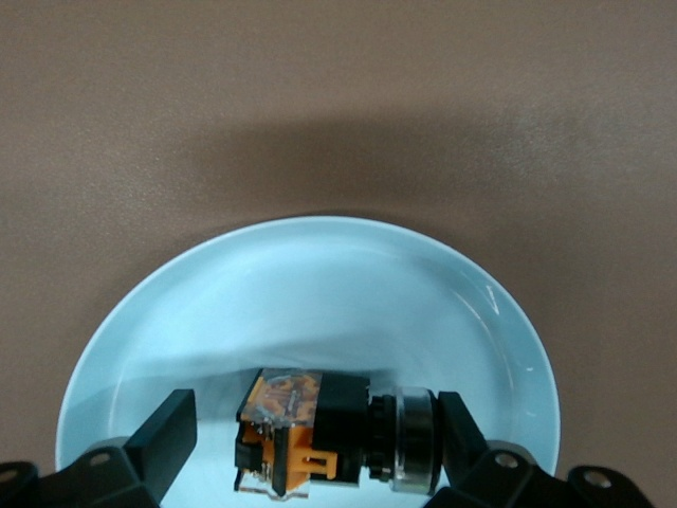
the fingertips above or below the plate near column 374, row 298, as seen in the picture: Below
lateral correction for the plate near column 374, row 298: Right
